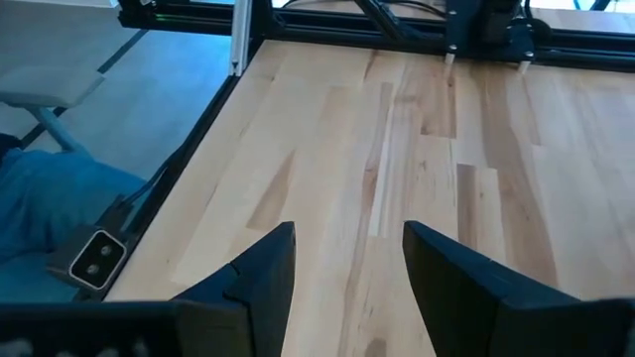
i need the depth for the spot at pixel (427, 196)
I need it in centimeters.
34.8 centimetres
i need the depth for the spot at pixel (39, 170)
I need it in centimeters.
56.7 centimetres
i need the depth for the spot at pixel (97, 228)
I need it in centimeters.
27.7 centimetres
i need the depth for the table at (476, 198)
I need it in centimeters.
34.5 centimetres
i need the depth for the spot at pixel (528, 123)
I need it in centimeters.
40.9 centimetres
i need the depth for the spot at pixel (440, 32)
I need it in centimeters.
51.6 centimetres
